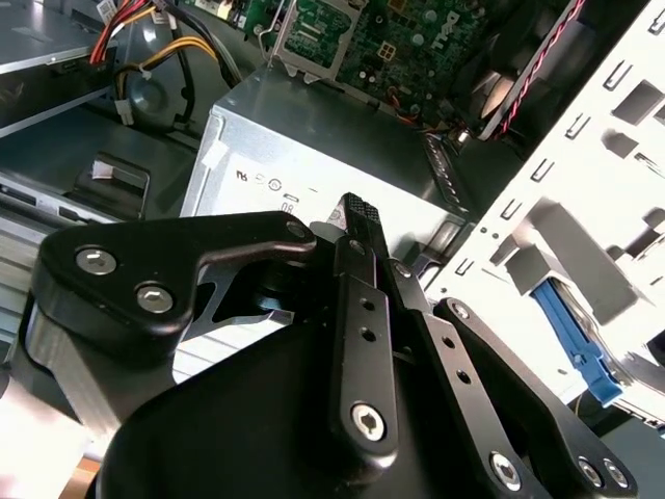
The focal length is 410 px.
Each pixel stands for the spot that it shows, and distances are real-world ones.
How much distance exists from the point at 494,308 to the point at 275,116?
1.116ft

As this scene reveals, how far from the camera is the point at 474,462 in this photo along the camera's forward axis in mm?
63

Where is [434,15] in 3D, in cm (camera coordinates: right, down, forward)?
(7.1, -15.9, 28.0)

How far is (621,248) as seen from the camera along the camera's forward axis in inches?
15.33

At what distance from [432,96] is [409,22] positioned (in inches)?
2.15

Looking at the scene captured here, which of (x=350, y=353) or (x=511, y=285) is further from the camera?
(x=511, y=285)

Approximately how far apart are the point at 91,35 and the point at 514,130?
11.58 inches

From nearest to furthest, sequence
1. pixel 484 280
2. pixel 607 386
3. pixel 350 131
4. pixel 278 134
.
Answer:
pixel 278 134, pixel 350 131, pixel 607 386, pixel 484 280

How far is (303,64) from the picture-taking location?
0.950ft

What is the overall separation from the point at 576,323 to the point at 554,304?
29mm

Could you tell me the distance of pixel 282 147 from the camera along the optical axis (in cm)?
20.0

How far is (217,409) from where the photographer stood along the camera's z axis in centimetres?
6.3

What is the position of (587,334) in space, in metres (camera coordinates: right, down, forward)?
(0.199, 0.067, 0.316)

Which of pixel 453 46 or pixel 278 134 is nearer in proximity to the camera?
pixel 278 134

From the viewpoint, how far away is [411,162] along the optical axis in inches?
10.07

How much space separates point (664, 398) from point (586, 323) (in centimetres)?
6.8

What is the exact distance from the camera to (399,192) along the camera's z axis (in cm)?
20.9

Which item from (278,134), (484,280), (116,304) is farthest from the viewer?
(484,280)

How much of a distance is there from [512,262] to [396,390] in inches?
14.49

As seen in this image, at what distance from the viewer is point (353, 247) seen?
0.123m

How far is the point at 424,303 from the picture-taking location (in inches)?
4.45

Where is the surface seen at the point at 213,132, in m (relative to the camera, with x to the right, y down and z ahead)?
(-0.056, -0.055, 0.198)

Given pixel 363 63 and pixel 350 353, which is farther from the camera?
pixel 363 63
